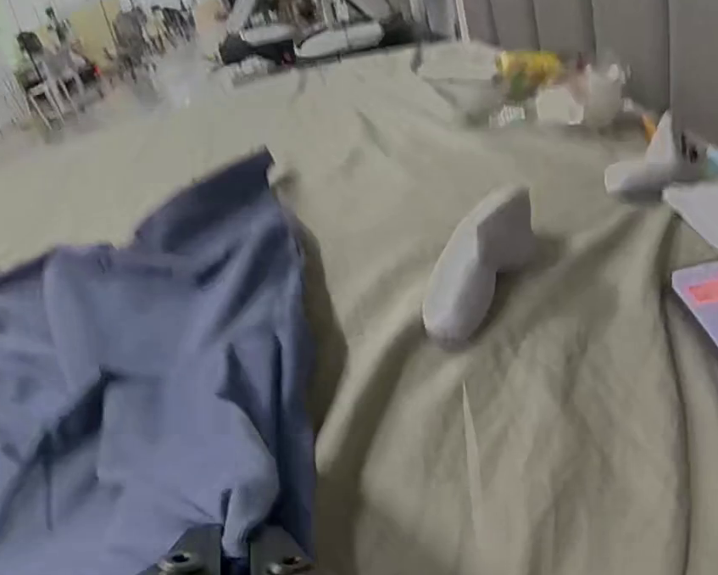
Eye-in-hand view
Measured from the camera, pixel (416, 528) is 196 mm away.
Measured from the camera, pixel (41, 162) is 849 mm away.
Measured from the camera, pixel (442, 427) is 240 mm away.
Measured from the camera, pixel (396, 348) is 285 mm away.
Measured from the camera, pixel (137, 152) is 717 mm away.
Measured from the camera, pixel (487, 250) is 317 mm away.
